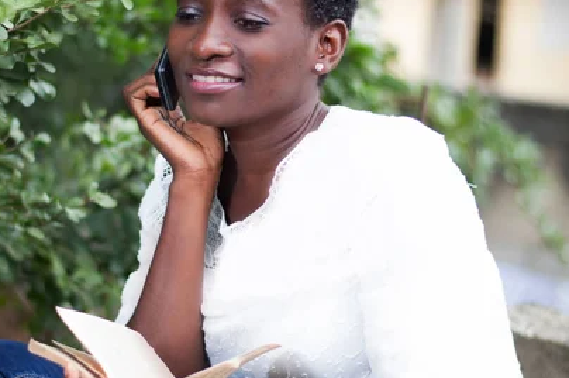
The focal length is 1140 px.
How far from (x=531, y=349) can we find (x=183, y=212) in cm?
154

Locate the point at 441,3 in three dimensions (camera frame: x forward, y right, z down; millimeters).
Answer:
(14594, 2001, -2361)

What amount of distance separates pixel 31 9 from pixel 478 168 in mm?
3469

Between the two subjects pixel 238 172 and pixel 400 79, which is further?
pixel 400 79

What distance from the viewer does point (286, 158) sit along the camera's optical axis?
2280mm

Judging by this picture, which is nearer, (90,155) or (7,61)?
(7,61)

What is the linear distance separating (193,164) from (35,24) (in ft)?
1.66

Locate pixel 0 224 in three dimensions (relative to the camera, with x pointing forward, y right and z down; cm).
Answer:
(292, -73, 9)

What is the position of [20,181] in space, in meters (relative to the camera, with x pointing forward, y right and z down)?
(2.96, -0.69, -0.02)

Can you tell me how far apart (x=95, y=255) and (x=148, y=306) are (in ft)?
4.30

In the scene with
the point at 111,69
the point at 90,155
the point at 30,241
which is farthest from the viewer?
the point at 111,69

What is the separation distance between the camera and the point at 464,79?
14420 mm

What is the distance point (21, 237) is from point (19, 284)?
723 mm

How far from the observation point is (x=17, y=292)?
3.70 m

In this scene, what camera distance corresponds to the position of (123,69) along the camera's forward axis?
4.42 meters

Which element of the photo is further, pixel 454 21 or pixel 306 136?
pixel 454 21

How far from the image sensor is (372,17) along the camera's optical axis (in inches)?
187

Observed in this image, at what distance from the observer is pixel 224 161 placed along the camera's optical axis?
8.17 feet

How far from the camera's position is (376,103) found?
13.7ft

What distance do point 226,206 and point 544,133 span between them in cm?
796

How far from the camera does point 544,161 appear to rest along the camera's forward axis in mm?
9759

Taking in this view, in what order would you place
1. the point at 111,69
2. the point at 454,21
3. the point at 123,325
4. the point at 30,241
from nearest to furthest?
the point at 123,325 < the point at 30,241 < the point at 111,69 < the point at 454,21

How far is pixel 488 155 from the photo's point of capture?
5.47 meters
